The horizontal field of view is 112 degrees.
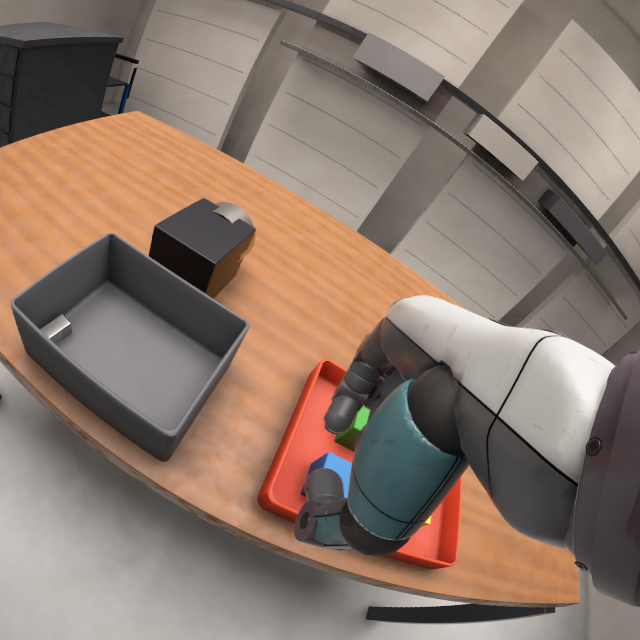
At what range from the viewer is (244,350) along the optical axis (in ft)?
1.599

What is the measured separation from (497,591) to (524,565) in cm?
11.4

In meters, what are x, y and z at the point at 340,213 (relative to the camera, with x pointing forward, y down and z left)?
(2.406, -0.809, -0.156)

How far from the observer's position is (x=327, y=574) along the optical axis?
0.971 m

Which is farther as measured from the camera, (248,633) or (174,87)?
(174,87)

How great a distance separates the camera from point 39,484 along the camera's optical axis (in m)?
0.691

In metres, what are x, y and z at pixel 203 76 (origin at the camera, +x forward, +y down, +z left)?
(1.960, -1.900, 0.909)

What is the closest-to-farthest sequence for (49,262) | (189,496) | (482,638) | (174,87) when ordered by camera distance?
1. (189,496)
2. (49,262)
3. (482,638)
4. (174,87)

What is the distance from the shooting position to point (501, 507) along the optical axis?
6.5cm

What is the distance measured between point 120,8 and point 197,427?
3726 millimetres

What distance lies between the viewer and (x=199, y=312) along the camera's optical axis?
410 millimetres

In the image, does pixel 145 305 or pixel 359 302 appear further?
pixel 359 302

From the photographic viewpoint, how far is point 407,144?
6.446 ft

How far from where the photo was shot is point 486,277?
92.76 inches

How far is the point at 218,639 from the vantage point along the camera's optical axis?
25.64 inches

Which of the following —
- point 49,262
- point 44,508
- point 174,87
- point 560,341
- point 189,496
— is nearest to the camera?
point 560,341

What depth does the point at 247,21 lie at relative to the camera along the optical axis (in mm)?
1637

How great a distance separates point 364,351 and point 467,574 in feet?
1.599

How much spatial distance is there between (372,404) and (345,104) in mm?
2293

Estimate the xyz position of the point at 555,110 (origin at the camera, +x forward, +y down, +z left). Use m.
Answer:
(1.475, -1.397, -1.570)

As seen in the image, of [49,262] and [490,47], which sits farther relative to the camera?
[490,47]

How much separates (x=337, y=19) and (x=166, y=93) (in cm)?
151.4

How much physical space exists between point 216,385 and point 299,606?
1016 mm
